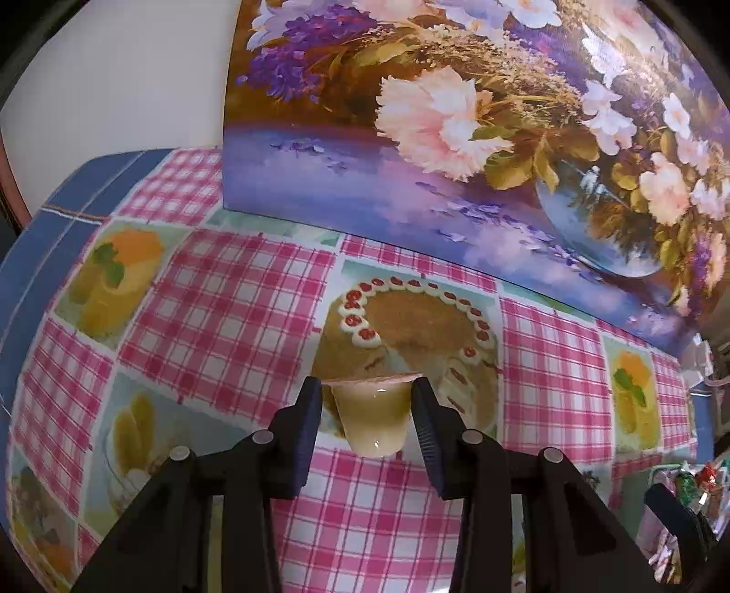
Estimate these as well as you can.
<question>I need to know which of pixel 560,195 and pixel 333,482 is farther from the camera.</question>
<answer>pixel 560,195</answer>
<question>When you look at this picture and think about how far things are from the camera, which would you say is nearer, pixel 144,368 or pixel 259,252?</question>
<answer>pixel 144,368</answer>
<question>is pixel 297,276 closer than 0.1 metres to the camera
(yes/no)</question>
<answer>No</answer>
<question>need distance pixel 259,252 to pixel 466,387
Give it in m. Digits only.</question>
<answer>0.162</answer>
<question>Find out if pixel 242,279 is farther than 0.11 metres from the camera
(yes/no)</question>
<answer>Yes</answer>
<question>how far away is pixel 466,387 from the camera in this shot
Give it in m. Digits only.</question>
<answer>0.153</answer>
